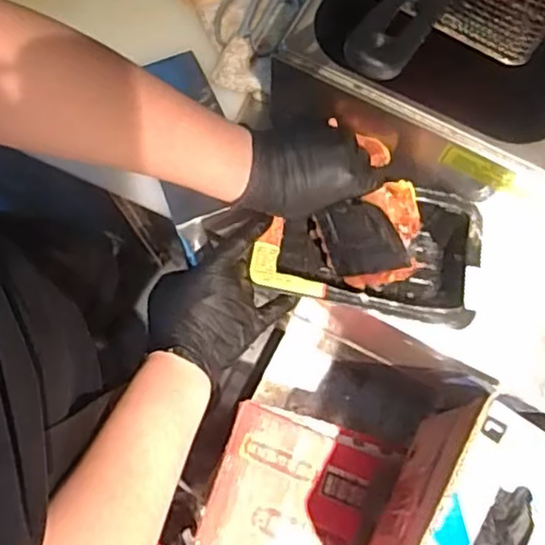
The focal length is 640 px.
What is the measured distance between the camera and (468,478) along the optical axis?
728 mm

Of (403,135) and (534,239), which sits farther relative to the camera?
(534,239)

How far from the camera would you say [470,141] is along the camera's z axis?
21.33 inches

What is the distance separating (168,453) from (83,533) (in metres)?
0.082

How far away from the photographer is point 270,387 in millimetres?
1274

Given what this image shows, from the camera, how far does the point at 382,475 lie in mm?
989

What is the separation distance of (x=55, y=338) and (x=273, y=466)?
1.998ft

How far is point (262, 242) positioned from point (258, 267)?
0.080 feet

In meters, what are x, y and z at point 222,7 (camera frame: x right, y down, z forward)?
(-0.058, -0.313, 0.702)

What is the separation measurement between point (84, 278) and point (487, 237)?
1.441 ft

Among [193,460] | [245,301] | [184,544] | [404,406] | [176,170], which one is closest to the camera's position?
[176,170]

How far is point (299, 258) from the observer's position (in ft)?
2.218

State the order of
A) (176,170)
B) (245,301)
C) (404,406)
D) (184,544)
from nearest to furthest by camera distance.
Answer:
(176,170)
(245,301)
(184,544)
(404,406)

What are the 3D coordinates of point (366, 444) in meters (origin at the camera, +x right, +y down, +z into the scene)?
(0.133, 0.236, 1.012)

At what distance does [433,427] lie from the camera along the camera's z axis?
91.1cm

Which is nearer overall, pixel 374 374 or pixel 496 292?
pixel 496 292

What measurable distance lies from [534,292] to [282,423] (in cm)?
46.2

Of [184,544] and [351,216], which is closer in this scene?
[351,216]

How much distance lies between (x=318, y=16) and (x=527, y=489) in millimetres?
525

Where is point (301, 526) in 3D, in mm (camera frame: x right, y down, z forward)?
(36, 334, 981)

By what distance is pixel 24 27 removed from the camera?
0.344 meters

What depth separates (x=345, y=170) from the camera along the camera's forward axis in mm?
515

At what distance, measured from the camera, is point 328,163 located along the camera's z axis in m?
0.512
